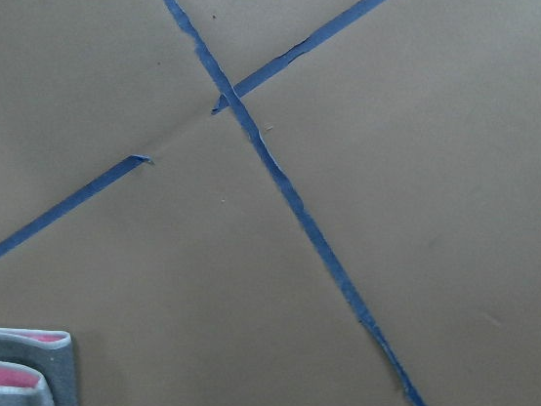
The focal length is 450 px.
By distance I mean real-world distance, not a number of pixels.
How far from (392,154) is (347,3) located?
0.381 feet

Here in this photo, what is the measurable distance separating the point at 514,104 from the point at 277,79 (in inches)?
6.66

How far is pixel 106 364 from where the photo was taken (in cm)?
36.2

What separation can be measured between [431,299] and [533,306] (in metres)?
0.07

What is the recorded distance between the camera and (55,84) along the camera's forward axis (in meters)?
0.35

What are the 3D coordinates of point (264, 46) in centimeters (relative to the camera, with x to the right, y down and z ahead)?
(-0.5, -11.8, 33.7)

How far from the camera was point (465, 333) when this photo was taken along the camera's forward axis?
1.091ft

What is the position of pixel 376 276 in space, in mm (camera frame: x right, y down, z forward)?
(78, 54, 337)

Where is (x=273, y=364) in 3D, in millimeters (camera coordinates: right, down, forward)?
(2, 123, 347)

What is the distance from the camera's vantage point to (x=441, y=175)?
1.080 ft

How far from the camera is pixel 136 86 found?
0.35 m

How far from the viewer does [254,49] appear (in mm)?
338

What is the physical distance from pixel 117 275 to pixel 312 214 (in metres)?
0.16

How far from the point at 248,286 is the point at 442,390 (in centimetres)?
16.0

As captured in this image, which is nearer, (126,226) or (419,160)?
(419,160)

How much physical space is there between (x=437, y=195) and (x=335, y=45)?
0.437 feet

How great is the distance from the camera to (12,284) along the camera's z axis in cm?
36.7

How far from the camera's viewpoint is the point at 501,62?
32.2cm

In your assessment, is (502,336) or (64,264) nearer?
(502,336)

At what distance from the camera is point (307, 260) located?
34.1cm

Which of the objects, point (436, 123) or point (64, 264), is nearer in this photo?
point (436, 123)
